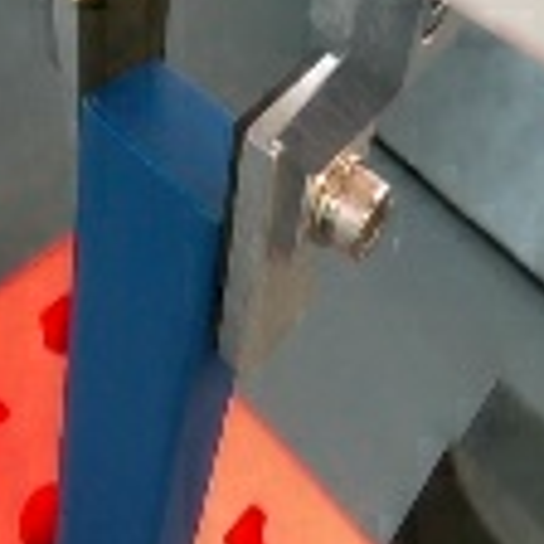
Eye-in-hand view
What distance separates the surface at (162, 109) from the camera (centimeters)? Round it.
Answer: Estimated at 14 centimeters.
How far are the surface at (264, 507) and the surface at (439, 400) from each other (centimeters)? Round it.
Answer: Estimated: 18 centimeters.
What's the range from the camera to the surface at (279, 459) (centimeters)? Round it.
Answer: Its depth is about 40 centimeters.
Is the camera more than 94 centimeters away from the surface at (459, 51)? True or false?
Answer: false
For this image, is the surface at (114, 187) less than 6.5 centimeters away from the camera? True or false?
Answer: false
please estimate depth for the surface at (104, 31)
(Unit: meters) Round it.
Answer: Roughly 0.14 meters from the viewpoint.
